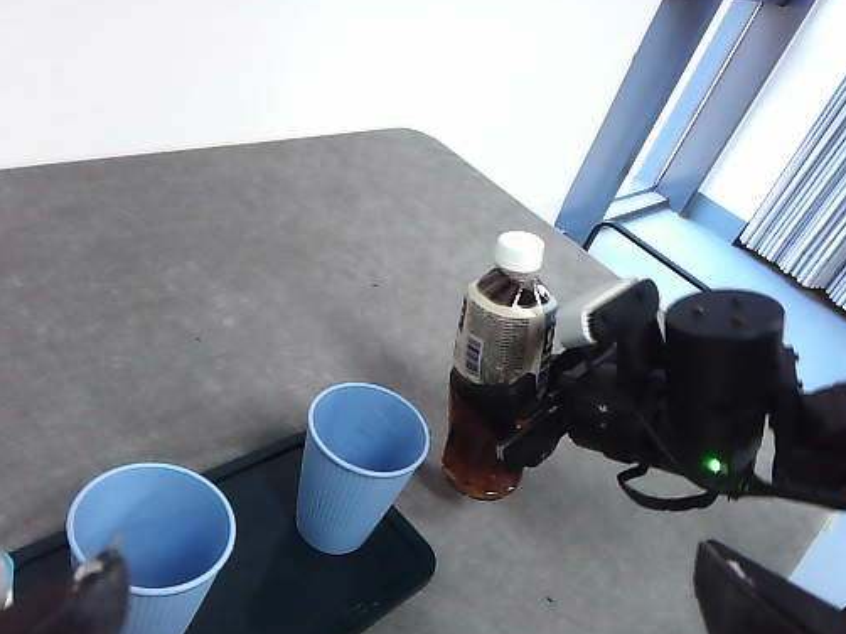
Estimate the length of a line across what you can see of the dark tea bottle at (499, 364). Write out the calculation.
Real span ≈ 6.6 cm
Edge pixels: (454, 358), (546, 372)
Apparent span = √((546 − 454)² + (372 − 358)²) = 93 px
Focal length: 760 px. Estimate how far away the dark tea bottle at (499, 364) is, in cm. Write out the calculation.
Distance from the camera = focal length × real span / apparent span = 760 × 6.6 / 93 = 53.9 cm
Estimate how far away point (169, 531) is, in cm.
45.2
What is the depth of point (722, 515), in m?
0.76
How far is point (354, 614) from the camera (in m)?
0.53
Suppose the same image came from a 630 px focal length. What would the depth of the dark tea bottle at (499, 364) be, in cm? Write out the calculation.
Distance from the camera = focal length × real span / apparent span = 630 × 6.6 / 93 = 44.7 cm
